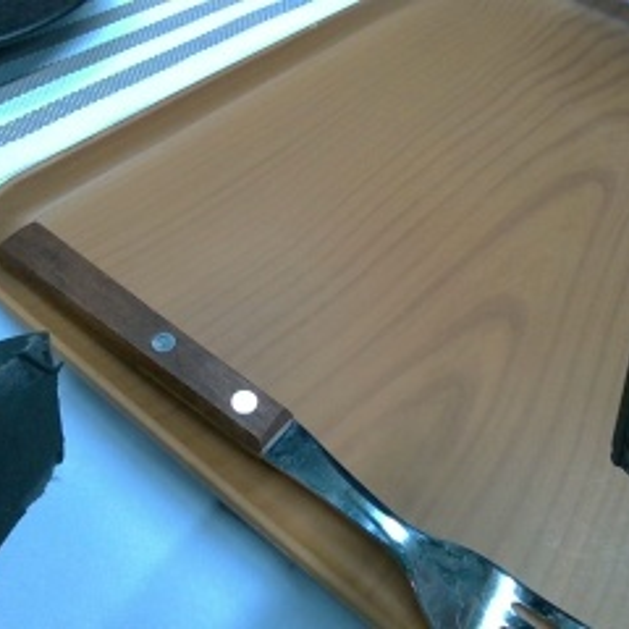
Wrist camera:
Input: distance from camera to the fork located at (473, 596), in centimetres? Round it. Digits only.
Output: 13
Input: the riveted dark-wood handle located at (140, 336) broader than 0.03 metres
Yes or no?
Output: No
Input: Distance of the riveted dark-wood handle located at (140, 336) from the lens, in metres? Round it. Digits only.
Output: 0.15
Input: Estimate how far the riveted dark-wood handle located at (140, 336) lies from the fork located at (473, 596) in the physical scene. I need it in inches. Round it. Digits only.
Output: 4
